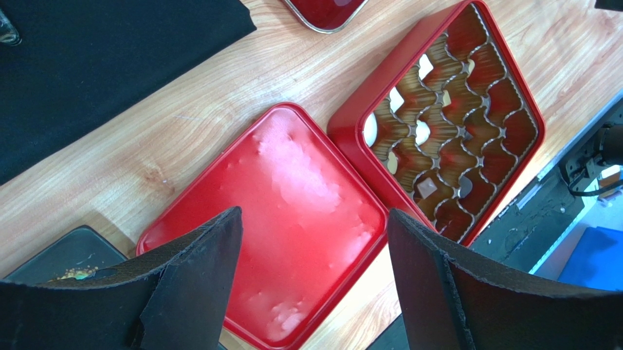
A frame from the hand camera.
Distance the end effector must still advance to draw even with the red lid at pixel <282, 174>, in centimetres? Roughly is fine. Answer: About 11 centimetres along the axis.
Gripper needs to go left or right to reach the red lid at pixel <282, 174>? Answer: Going by the photo, left.
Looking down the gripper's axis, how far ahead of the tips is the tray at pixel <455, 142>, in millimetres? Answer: 158 millimetres ahead.
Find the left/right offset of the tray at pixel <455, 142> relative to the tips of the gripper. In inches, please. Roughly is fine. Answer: 6 inches right.
